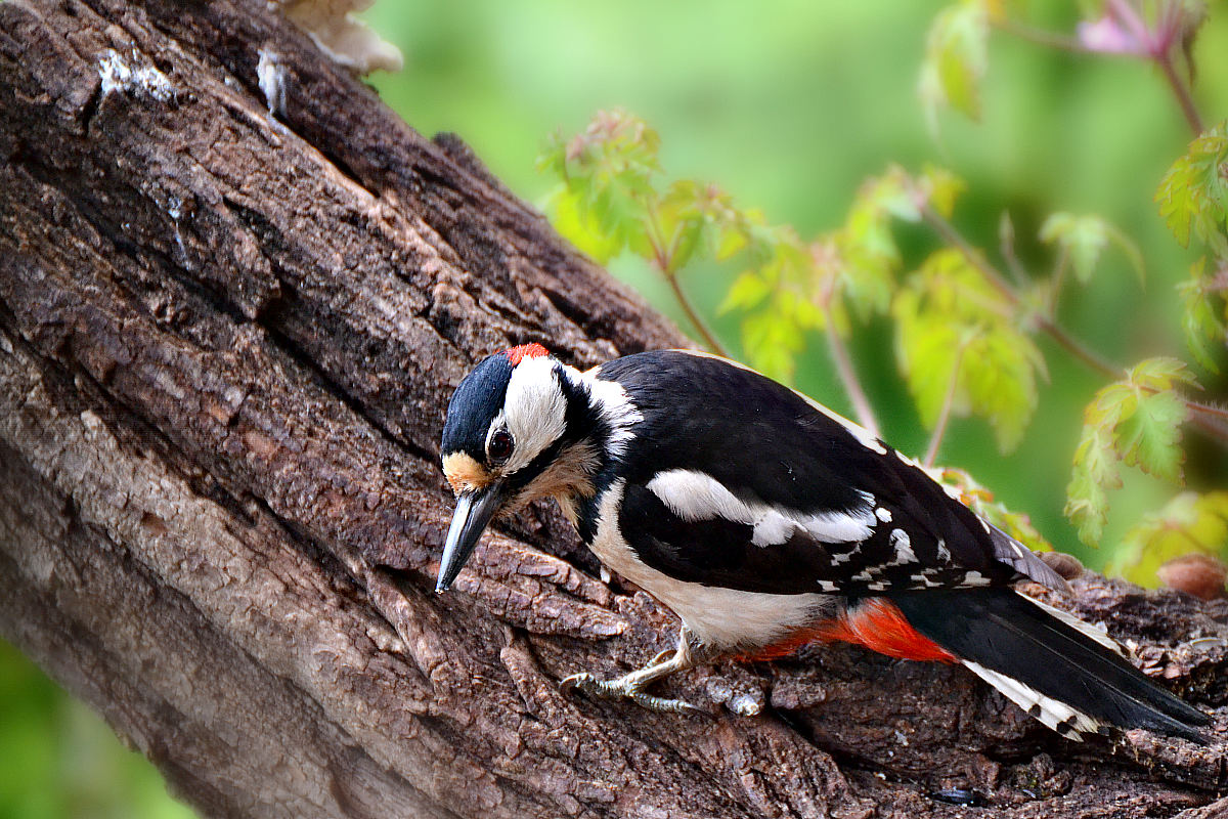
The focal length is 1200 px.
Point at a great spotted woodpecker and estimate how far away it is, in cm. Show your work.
Location: (774, 528)
Edges: (454, 399), (1203, 719)
Apparent span = √((1203 - 454)² + (719 - 399)²) = 814 px
Real span ≈ 20.5 cm
Distance = focal length × real span / apparent span = 1200 × 20.5 / 814 = 30.2 cm
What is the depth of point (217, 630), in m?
0.301
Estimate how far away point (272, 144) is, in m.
0.336
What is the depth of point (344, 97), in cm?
36.0
